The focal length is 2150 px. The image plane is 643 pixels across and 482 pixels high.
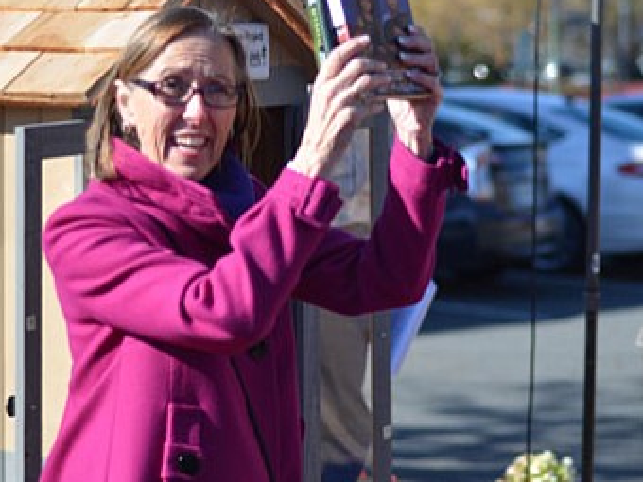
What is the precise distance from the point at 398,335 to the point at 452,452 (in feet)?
14.6

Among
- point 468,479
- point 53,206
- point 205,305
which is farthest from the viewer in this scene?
point 468,479

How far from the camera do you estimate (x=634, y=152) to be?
18.4m

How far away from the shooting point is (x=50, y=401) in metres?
4.82

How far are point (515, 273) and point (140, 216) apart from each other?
583 inches

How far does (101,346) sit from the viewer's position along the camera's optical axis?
325 centimetres

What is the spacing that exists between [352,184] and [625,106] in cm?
1591

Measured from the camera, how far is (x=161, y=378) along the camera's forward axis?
3.19m

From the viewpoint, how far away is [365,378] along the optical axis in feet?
18.0

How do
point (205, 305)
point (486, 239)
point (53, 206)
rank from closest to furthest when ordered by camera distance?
point (205, 305)
point (53, 206)
point (486, 239)

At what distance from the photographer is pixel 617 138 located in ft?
61.4

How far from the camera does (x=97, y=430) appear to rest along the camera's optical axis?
326 cm

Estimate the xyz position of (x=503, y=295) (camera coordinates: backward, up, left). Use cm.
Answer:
(-1645, -42, -139)

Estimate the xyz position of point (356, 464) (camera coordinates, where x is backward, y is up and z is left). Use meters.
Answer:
(-5.46, -0.57, -0.09)

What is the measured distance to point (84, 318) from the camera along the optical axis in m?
3.24

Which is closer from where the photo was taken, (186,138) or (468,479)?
(186,138)

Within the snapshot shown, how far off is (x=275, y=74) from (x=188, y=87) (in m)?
1.88

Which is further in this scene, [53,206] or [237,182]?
[53,206]

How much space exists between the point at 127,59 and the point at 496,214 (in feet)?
42.6

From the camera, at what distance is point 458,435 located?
1057cm

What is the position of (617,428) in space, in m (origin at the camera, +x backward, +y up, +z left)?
(-11.07, -0.96, -1.51)

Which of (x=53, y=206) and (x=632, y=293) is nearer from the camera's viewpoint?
(x=53, y=206)

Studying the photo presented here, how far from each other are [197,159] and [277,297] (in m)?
0.34
